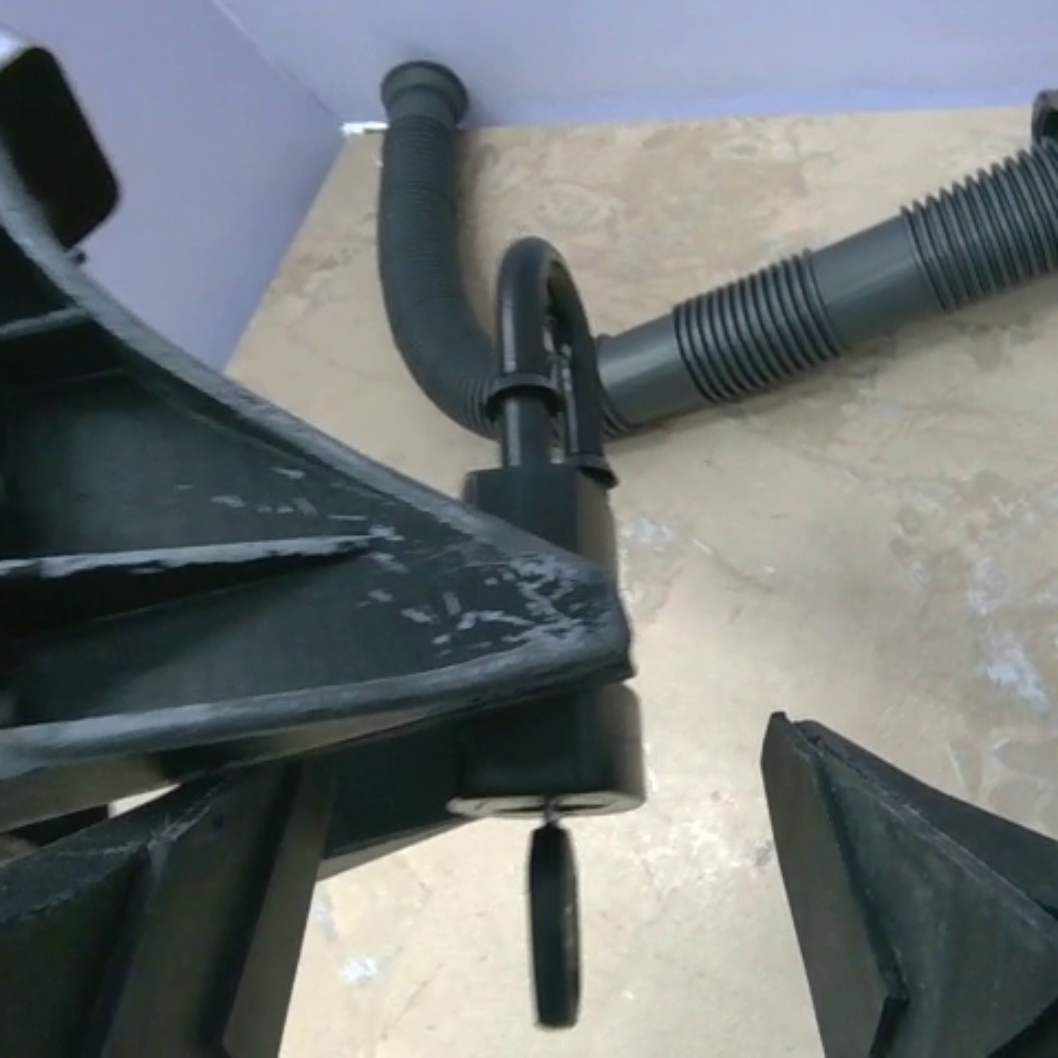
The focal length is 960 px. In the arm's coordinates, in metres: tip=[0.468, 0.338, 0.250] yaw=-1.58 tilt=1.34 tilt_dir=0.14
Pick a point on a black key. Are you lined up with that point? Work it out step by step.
Black key: pixel (554, 929)
Going straight down, the gripper lands at: (545, 775)
Error right in the image ≈ 0.002 m
Error up in the image ≈ -0.023 m
Image right, in the arm's axes = (cos(yaw), sin(yaw)) = (cos(-1.58), sin(-1.58)) = (-0.009, -1.000)
Image up, in the arm's axes = (-sin(yaw), cos(yaw)) = (1.000, -0.009)
Move = error right × image right + error up × image up = 0.002 × (-0.009, -1.000) + (-0.023) × (1.000, -0.009) = (-0.023, -0.002) m
Goal = tip + move = (0.468, 0.338) + (-0.023, -0.002) = (0.445, 0.336) m
Distance to move = √((-0.023)² + (-0.002)²) = 0.023 m
Lined up (within 0.02 m)? 0.023 ≥ 0.02, so no
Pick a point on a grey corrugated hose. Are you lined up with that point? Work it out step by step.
Grey corrugated hose: pixel (913, 252)
Going straight down, the gripper lands at: (545, 775)
Error right in the image ≈ 0.064 m
Error up in the image ≈ 0.231 m
Image right, in the arm's axes = (cos(yaw), sin(yaw)) = (cos(-1.58), sin(-1.58)) = (-0.009, -1.000)
Image up, in the arm's axes = (-sin(yaw), cos(yaw)) = (1.000, -0.009)
Move = error right × image right + error up × image up = 0.064 × (-0.009, -1.000) + 0.231 × (1.000, -0.009) = (0.230, -0.066) m
Goal = tip + move = (0.468, 0.338) + (0.230, -0.066) = (0.698, 0.272) m
Distance to move = √(0.230² + (-0.066)²) = 0.239 m
Lined up (within 0.02 m)? 0.239 ≥ 0.02, so no
